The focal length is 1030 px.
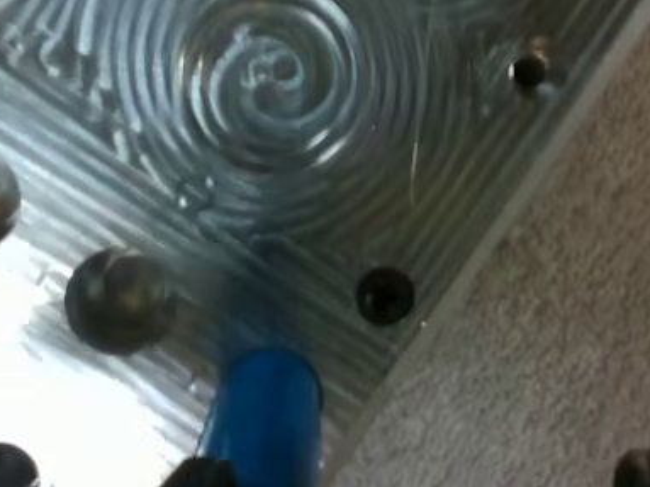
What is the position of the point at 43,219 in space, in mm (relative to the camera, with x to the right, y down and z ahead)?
(-46, -4, 173)

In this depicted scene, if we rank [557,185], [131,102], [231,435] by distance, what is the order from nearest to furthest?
[231,435] → [131,102] → [557,185]

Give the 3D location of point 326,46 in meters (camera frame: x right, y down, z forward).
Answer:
(0.000, -0.033, 0.174)

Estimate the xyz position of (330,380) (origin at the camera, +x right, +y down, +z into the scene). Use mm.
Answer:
(1, 24, 181)

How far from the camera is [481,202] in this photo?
18.0 cm

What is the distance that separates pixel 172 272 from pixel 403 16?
0.058 meters

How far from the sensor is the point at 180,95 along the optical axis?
6.78 inches

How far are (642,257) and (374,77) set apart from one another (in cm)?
9.7

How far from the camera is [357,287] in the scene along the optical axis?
0.179 m

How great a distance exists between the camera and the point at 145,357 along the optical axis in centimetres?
17.7

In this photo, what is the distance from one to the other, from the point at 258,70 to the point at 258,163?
16 mm

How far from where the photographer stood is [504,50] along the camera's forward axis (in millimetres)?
177

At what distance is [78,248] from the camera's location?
0.174 m

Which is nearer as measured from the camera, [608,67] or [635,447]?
[608,67]

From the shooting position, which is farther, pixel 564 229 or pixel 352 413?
pixel 564 229

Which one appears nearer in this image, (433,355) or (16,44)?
(16,44)

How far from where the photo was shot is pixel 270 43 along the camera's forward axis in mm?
173

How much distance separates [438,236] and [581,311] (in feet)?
0.243

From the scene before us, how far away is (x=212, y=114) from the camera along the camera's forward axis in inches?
6.83

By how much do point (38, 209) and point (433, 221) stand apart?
66 mm

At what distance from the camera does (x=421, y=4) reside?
0.174 metres

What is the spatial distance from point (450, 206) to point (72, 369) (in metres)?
0.070

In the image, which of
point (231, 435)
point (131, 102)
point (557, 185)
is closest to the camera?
point (231, 435)
